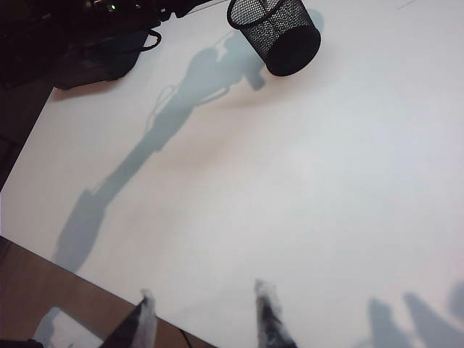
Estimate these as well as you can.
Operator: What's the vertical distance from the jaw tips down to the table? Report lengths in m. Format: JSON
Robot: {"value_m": 0.240}
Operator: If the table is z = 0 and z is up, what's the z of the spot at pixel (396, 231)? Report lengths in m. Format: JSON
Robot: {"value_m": 0.000}
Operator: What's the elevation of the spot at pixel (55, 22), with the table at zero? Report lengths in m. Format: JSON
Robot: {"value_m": 0.237}
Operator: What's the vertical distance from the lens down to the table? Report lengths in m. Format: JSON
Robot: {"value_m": 0.320}
